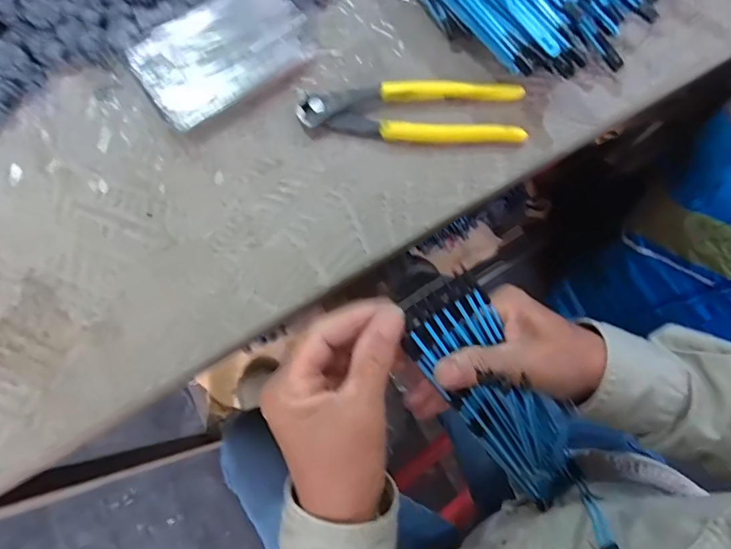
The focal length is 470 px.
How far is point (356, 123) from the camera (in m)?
0.344
